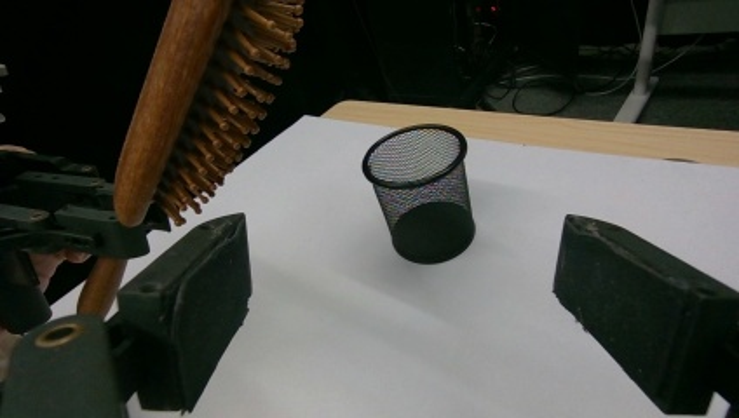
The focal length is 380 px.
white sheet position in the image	(365,347)
